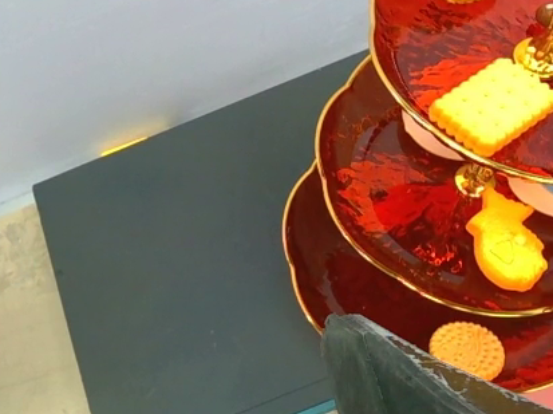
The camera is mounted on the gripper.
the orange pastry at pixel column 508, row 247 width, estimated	3 cm
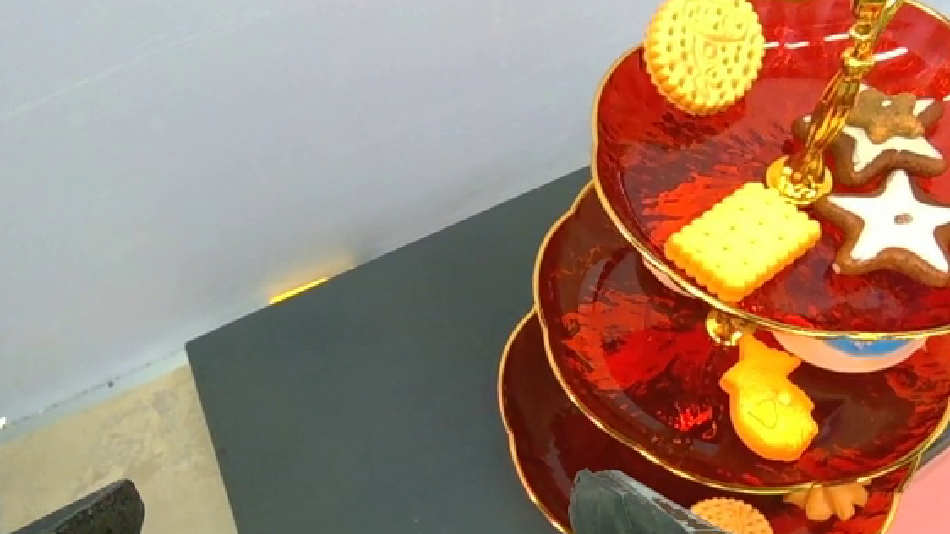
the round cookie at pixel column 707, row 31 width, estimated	5 cm
